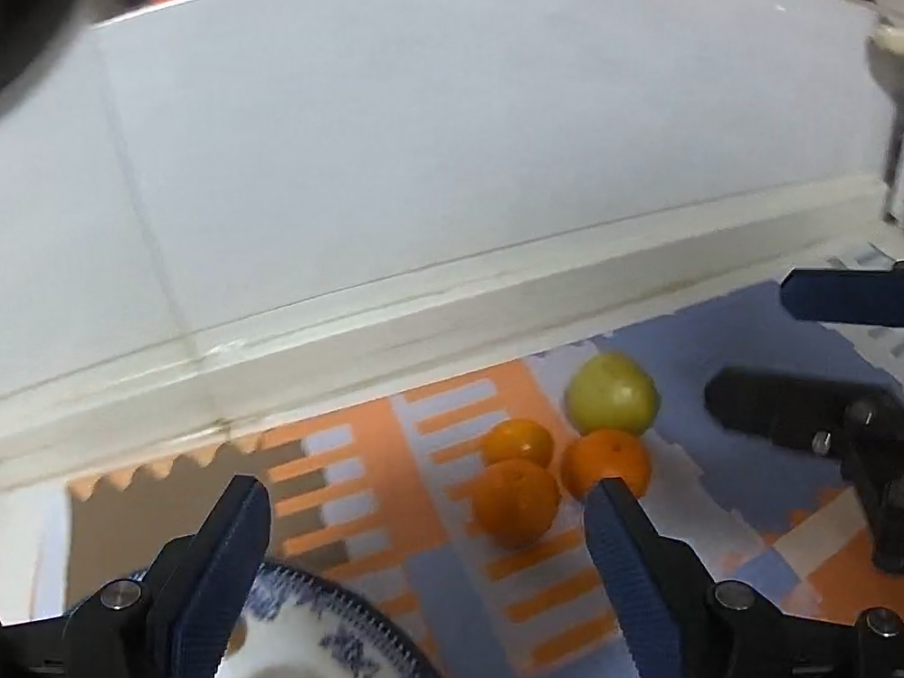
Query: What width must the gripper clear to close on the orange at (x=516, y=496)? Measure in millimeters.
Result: 39 mm
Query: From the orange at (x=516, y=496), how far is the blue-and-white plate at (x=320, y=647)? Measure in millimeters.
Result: 107 mm
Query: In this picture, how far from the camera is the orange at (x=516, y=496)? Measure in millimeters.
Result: 235 mm
